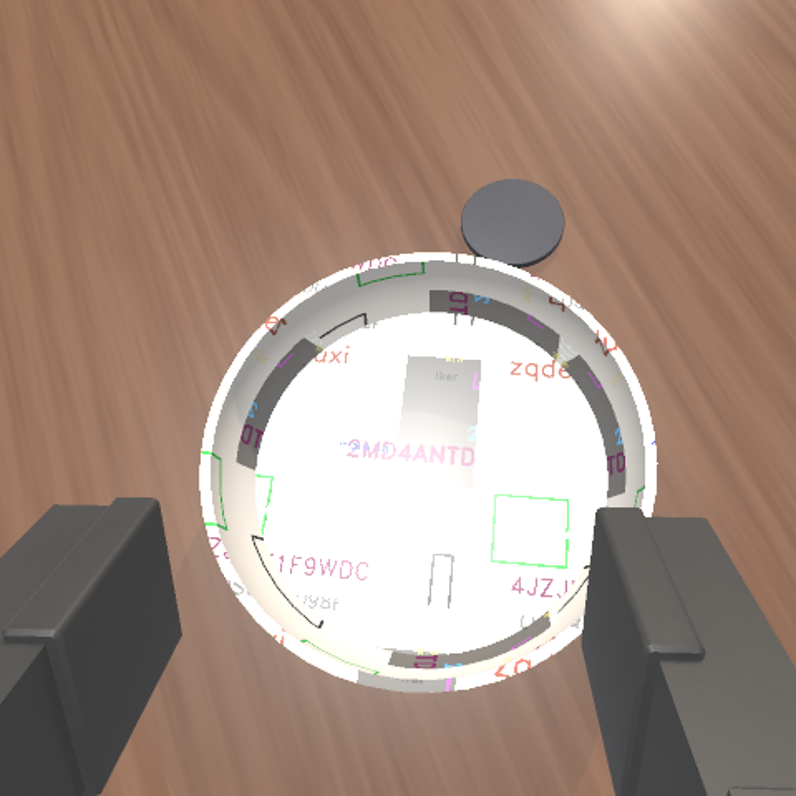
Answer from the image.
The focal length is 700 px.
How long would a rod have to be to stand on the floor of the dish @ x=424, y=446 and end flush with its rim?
~0.015 m
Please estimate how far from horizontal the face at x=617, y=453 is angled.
~68 deg
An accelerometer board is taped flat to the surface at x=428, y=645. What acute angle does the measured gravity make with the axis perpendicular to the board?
~2 deg
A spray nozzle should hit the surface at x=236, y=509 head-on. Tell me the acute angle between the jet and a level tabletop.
~19 deg
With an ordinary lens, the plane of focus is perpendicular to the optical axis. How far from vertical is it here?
~67 deg
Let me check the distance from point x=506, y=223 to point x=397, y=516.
~0.077 m
